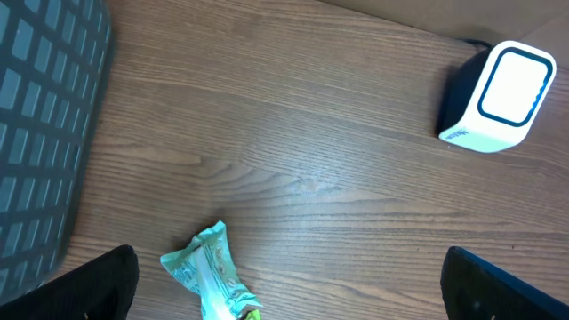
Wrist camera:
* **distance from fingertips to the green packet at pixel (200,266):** 9.8 inches
